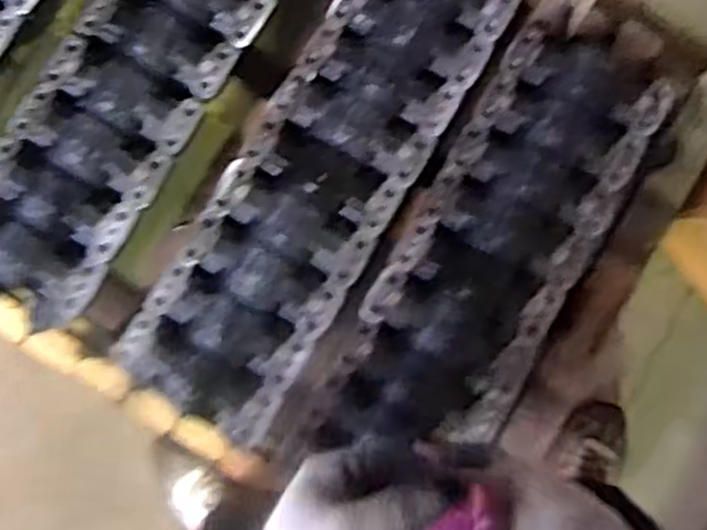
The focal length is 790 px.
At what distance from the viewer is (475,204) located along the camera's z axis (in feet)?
3.804

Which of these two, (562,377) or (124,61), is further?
(562,377)

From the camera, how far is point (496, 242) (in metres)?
1.138

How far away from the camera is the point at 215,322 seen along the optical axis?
3.472 feet

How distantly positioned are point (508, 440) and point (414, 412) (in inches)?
8.50

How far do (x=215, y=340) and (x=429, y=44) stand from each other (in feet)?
1.643

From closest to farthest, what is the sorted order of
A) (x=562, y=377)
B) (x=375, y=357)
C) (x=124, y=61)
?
(x=124, y=61) < (x=375, y=357) < (x=562, y=377)

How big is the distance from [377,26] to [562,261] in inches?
16.45

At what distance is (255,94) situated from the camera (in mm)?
1212

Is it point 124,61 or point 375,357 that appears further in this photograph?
point 375,357

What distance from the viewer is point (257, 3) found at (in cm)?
106.0

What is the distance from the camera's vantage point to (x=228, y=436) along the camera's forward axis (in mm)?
1098

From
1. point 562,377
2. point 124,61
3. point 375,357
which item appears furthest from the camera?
point 562,377

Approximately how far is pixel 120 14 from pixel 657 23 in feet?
3.020

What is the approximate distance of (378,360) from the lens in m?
1.151

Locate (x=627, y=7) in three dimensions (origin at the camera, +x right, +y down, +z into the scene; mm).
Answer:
(428, -420, 1336)

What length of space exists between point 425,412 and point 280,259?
276 mm

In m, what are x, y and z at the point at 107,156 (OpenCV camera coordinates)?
(-0.332, -0.146, 1.011)

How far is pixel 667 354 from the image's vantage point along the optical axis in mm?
1367

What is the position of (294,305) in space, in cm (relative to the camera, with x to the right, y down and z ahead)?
(-8.6, 5.2, 108.6)

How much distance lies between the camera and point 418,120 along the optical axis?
111.5cm

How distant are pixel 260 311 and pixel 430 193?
30.8 cm

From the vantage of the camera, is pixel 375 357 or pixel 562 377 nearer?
pixel 375 357
